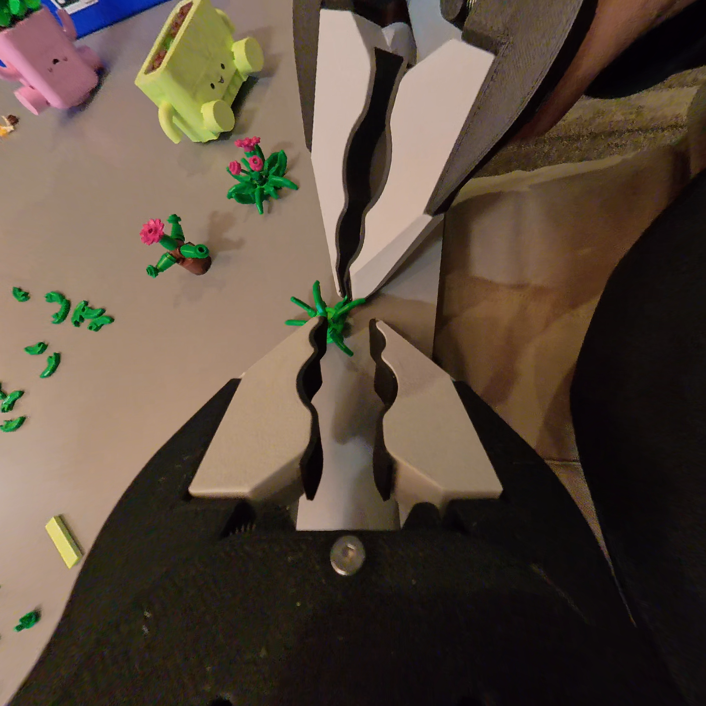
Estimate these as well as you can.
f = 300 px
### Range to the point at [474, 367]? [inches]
7.2 inches.

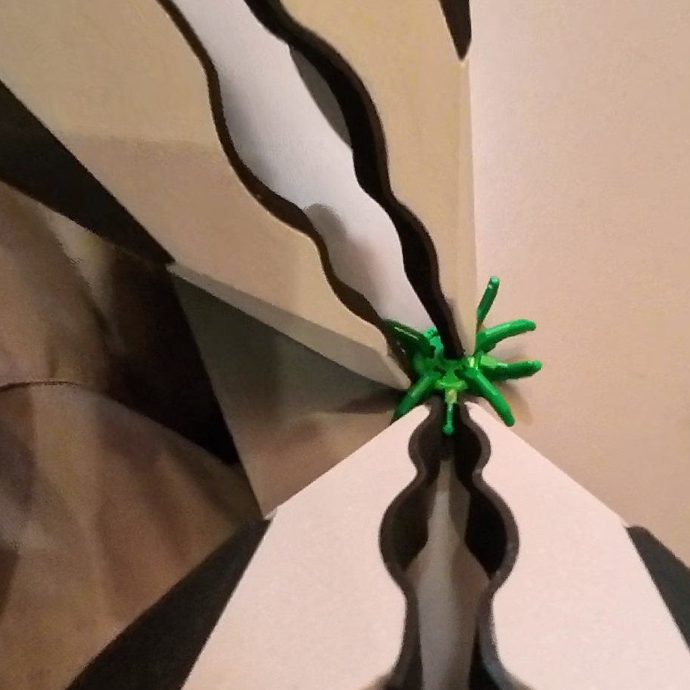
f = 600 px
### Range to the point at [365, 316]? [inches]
5.4 inches.

